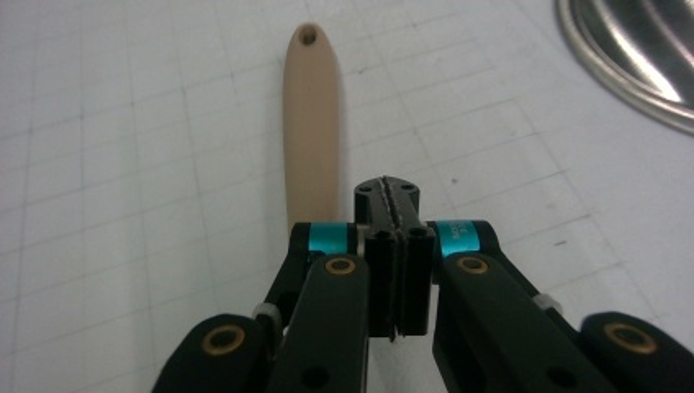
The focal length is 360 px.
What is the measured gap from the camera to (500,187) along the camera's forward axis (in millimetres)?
140

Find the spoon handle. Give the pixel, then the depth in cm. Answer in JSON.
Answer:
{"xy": [311, 123], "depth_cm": 14.6}

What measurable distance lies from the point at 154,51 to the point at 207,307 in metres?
0.134

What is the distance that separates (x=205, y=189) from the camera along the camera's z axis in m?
0.146

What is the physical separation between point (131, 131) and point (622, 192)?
0.681 ft

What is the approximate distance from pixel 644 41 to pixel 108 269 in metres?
0.247

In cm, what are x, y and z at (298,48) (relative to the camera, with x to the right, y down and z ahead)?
(-2.1, -6.5, 15.6)

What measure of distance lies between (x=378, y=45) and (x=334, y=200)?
0.087m

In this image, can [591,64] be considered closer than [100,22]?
Yes

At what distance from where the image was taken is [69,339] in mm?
124

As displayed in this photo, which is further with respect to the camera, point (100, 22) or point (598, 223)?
point (100, 22)

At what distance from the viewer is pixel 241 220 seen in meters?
0.139

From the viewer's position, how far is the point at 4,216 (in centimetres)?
14.6

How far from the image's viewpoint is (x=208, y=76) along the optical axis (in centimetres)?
17.1

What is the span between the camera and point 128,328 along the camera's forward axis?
0.408 feet

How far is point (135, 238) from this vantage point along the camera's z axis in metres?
0.138

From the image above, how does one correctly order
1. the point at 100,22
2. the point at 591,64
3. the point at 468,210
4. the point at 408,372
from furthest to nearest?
the point at 100,22 → the point at 591,64 → the point at 468,210 → the point at 408,372

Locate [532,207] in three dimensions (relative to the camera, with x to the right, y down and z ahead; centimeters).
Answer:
(7.1, 0.4, 13.6)
